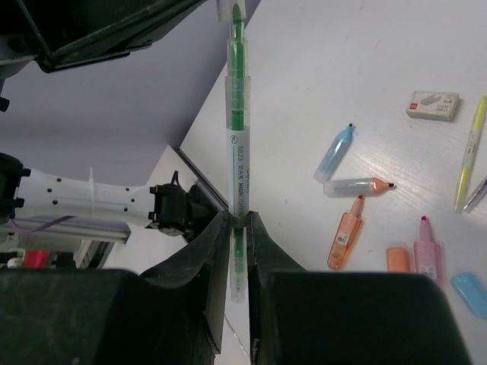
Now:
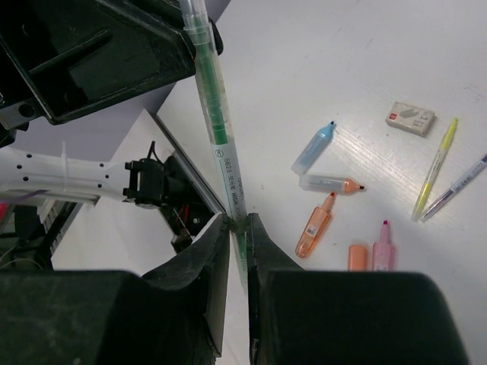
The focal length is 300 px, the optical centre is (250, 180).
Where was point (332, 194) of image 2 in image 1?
[360, 196]
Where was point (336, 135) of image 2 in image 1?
[356, 137]
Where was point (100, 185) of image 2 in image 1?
[126, 209]
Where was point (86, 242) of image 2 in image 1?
hidden
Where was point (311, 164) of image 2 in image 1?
[334, 170]
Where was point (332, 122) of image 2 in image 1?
[351, 124]
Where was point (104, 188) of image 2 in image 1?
[130, 212]
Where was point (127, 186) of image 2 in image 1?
[152, 210]
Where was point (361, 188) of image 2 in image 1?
[391, 185]
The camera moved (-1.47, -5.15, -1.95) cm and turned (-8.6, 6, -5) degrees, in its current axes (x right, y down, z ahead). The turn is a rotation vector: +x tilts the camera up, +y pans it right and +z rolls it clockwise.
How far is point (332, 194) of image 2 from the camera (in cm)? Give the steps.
In image 1: (360, 196)
Lens distortion: small
With the camera's turn undone = (360, 196) rotated by (8.6, -6, 5) degrees = (326, 159)
Shift in y = 159 - 194 = -35 px
Pixels from centre = 159 - 180 = -21 px
Depth = (focal length * move down - pixels from centre * move ahead) / shift = (300 * (-5.15) - (-21) * (-1.95)) / (-35) = (-1545 - 40.95) / (-35) = -1585.95 / (-35) = 45.3 cm
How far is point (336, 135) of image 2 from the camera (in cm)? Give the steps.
In image 1: (356, 137)
Lens distortion: small
With the camera's turn undone = (356, 137) rotated by (8.6, -6, 5) degrees = (330, 100)
Shift in y = 100 - 135 = -35 px
Pixels from centre = 100 - 180 = -80 px
Depth = (focal length * move down - pixels from centre * move ahead) / shift = (300 * (-5.15) - (-80) * (-1.95)) / (-35) = (-1545 - 156) / (-35) = -1701 / (-35) = 48.6 cm
